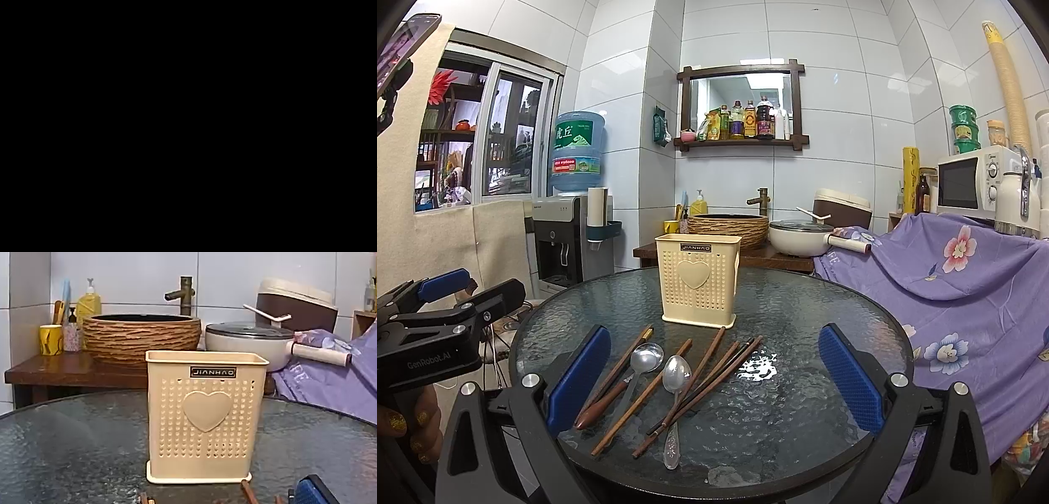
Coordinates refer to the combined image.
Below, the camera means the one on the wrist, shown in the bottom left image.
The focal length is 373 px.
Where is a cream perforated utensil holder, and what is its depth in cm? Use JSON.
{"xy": [205, 421], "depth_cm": 42.9}
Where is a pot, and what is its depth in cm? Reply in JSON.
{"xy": [247, 342], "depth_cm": 101.3}
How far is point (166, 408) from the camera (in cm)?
42.7
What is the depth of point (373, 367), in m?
0.95
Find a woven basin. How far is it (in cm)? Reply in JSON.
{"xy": [140, 335], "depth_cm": 104.6}
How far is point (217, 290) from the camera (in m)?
1.43
